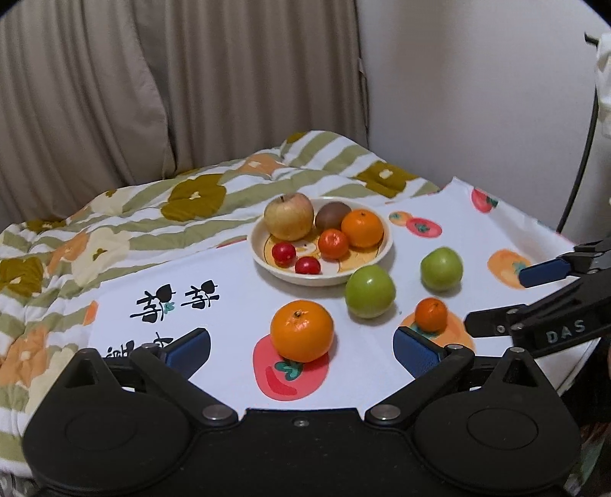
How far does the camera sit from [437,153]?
3.375 feet

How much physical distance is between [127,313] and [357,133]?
4.785 ft

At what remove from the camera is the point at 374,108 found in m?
1.299

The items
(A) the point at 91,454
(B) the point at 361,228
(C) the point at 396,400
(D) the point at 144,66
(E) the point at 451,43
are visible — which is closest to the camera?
(A) the point at 91,454

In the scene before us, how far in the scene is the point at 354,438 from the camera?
0.174 feet

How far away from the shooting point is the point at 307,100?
4.284ft

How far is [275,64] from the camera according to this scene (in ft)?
3.699

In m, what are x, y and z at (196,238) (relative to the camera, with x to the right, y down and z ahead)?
(-0.314, -0.081, 0.808)

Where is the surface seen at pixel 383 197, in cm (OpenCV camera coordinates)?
(25.8, -21.2, 85.3)

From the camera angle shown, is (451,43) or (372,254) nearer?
(372,254)

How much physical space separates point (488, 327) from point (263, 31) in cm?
144.2

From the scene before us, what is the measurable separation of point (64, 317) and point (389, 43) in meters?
1.638

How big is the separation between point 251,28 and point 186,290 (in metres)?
1.286

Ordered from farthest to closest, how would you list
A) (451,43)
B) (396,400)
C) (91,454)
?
(451,43) > (396,400) > (91,454)

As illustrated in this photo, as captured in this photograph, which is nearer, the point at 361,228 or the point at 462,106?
the point at 361,228

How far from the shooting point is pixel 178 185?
1.023 meters

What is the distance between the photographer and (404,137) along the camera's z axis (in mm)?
1186

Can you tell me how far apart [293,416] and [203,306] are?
12.01 inches

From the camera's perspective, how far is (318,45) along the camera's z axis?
1.120 metres

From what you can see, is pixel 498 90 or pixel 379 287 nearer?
pixel 379 287

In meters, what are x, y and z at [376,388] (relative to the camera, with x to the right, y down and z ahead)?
(0.068, 0.113, 0.237)

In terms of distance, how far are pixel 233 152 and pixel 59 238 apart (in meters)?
0.944

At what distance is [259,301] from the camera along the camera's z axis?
0.338 meters
